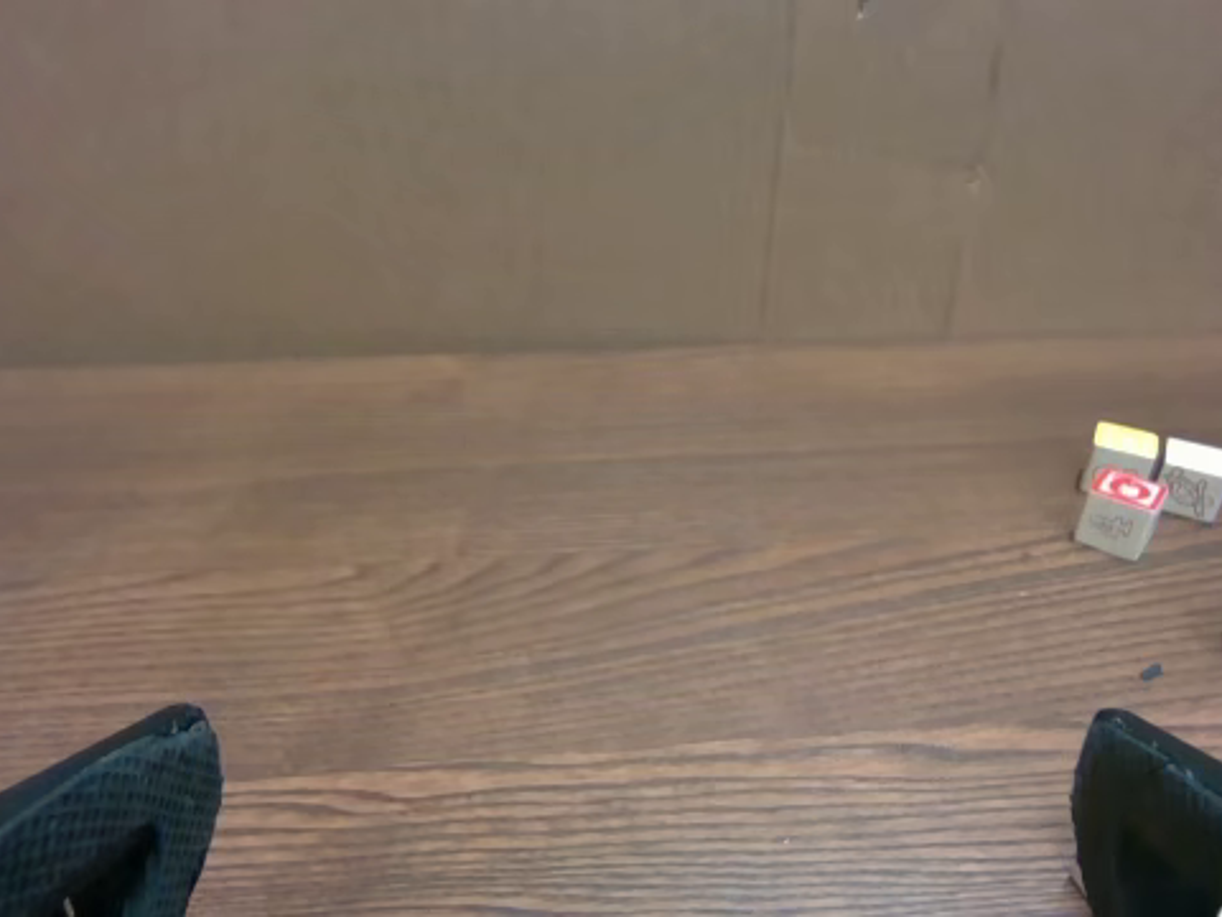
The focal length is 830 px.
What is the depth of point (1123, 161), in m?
0.59
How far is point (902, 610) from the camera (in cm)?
36.5
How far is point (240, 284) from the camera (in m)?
0.59
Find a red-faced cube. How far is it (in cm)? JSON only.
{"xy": [1118, 523], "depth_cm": 39.5}
